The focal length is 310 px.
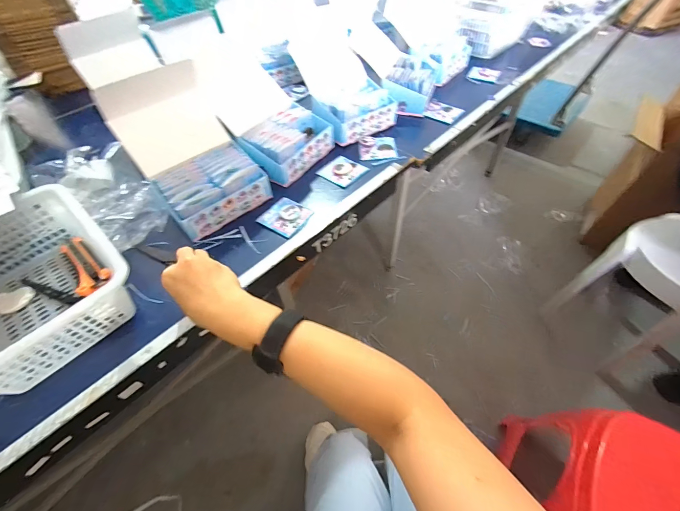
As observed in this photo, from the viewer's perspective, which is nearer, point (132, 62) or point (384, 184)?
point (384, 184)

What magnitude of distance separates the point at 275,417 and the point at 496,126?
1508mm

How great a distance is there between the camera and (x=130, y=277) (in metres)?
0.475

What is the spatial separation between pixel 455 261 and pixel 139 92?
125.7cm

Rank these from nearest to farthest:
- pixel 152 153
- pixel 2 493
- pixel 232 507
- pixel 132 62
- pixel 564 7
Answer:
1. pixel 2 493
2. pixel 152 153
3. pixel 132 62
4. pixel 232 507
5. pixel 564 7

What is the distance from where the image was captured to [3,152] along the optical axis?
46.0 cm

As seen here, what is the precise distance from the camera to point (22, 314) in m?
0.410

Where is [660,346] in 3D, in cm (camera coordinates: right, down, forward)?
(98.9, 28.1, 96.0)

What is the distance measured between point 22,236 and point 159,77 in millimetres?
304

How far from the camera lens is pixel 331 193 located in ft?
1.747

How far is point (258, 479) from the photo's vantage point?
94.9 cm

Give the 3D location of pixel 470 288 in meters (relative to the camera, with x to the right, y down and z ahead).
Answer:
(0.526, 0.133, 1.259)

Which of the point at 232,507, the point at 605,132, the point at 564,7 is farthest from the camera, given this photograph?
the point at 605,132

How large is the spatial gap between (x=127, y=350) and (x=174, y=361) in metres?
0.055

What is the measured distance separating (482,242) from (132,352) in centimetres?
134.2

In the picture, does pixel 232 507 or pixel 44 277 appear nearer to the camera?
pixel 44 277

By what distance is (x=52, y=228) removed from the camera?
0.475 meters

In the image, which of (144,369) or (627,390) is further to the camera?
(627,390)

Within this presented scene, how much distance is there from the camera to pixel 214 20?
707mm

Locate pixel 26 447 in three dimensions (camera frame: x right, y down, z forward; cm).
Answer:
(-32.1, 19.7, 32.0)

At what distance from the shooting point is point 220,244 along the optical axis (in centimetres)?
46.9

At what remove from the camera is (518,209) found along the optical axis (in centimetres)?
147.9

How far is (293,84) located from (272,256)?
21.49 inches
